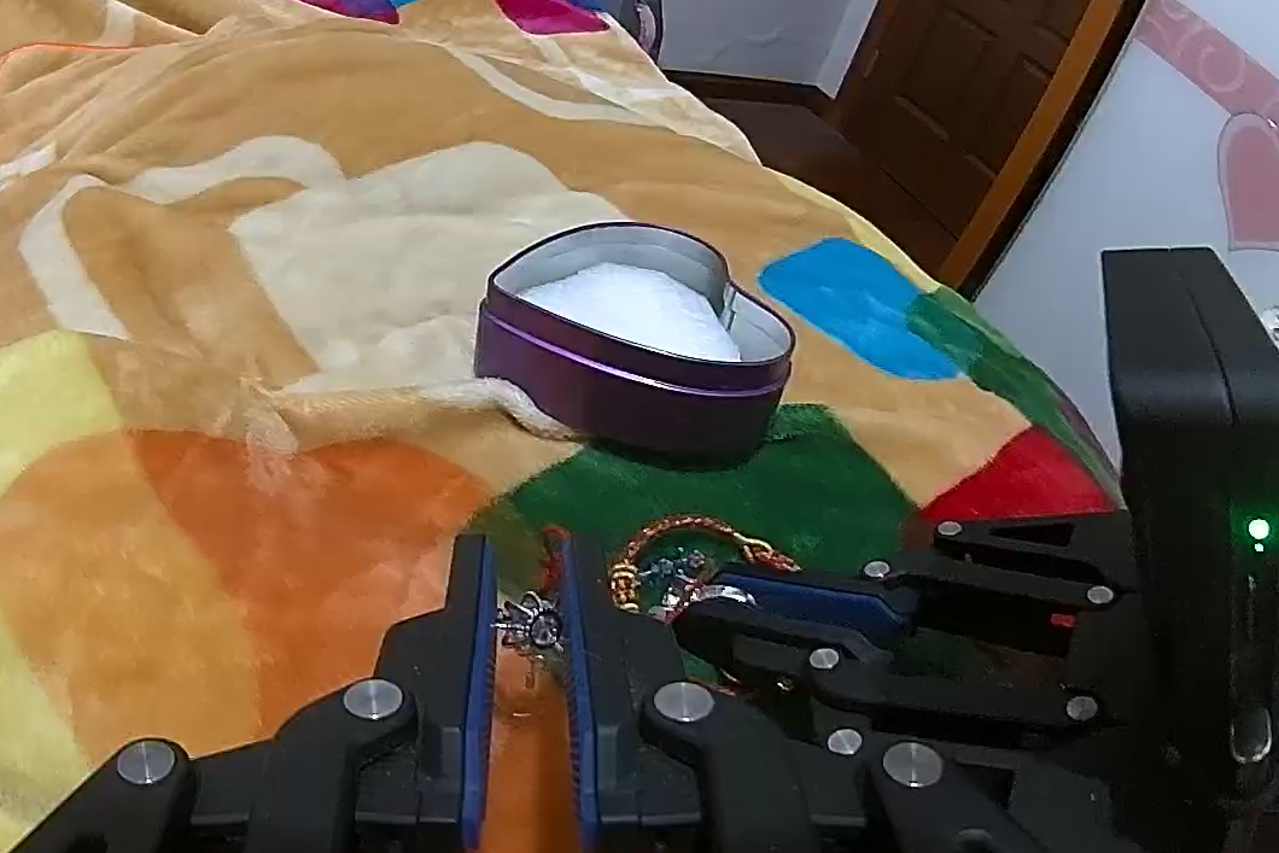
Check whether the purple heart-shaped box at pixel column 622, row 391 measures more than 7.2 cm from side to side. Yep.
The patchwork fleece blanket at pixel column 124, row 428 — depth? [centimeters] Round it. ~16 cm.
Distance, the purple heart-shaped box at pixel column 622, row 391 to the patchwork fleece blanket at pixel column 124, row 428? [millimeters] ~136 mm.
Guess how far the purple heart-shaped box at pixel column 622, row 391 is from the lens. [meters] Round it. ~0.21 m.
